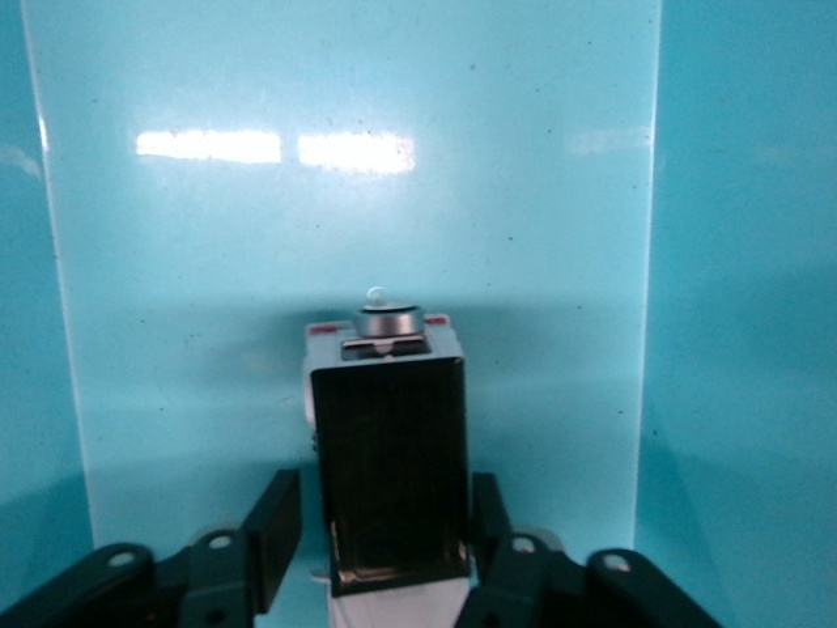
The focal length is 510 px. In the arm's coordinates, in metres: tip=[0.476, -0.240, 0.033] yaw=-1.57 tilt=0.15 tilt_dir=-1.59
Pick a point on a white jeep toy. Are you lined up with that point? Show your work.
White jeep toy: at (389, 458)
Spot straight below the gripper: (388, 500)
Offset right in the picture ≈ -0.001 m
Offset up in the picture ≈ 0.021 m
Picture right, in the arm's axes = (cos(yaw), sin(yaw)) = (cos(-1.57), sin(-1.57)) = (0.001, -1.000)
Picture up, in the arm's axes = (-sin(yaw), cos(yaw)) = (1.000, 0.001)
Move = offset right × picture right + offset up × picture up = -0.001 × (0.001, -1.000) + 0.021 × (1.000, 0.001) = (0.021, 0.001) m
Goal = tip + move = (0.476, -0.240) + (0.021, 0.001) = (0.497, -0.239) m
Distance to move = √(0.021² + 0.001²) = 0.021 m
Lined up (within 0.02 m)? 0.021 ≥ 0.02, so no
